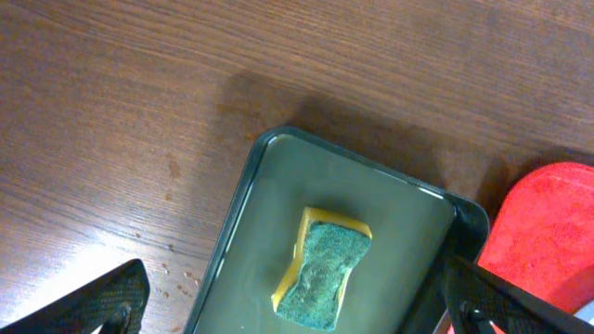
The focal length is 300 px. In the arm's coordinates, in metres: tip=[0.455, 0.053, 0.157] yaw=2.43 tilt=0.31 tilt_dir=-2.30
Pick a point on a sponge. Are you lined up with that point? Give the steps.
Sponge: pixel (332, 244)
Going straight down, the gripper lands at: (296, 178)
Gap right in the picture ≈ 0.028 m
Gap up in the picture ≈ -0.047 m
Picture right, in the arm's axes = (cos(yaw), sin(yaw)) = (cos(2.43), sin(2.43)) = (-0.757, 0.653)
Picture up, in the arm's axes = (-sin(yaw), cos(yaw)) = (-0.653, -0.757)
Move = gap right * picture right + gap up * picture up = 0.028 * (-0.757, 0.653) + (-0.047) * (-0.653, -0.757) = (0.009, 0.054) m
New position = tip + move = (0.455, 0.053) + (0.009, 0.054) = (0.464, 0.107) m
Distance to move = sqrt(0.009^2 + 0.054^2) = 0.055 m
Lined up (within 0.02 m)? 0.055 >= 0.02, so no
